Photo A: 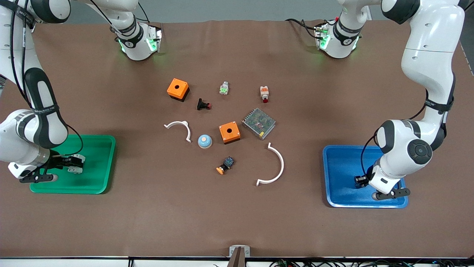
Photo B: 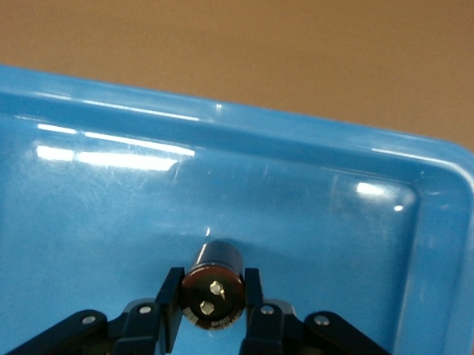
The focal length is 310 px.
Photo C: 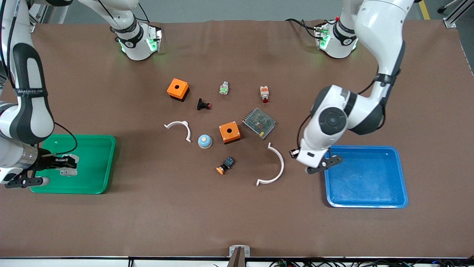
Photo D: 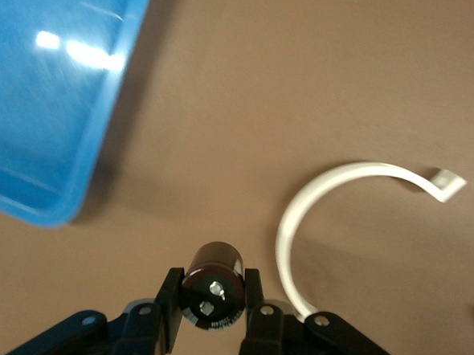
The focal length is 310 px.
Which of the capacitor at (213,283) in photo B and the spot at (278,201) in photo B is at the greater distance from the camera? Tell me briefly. The spot at (278,201) in photo B, I'd say.
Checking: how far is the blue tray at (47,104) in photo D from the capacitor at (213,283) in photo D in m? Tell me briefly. Estimated: 0.243 m.
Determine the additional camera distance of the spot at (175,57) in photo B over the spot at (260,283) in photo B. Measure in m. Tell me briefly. My estimate is 0.047 m.
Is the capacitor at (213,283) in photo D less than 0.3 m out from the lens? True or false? True.
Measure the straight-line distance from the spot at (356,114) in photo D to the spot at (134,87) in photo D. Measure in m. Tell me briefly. Close to 0.198 m.
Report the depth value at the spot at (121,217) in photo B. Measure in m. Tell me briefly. 0.192 m.
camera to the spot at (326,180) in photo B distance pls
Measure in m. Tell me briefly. Maybe 0.195 m.
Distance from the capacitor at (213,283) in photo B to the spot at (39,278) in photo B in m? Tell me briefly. Just about 0.122 m.
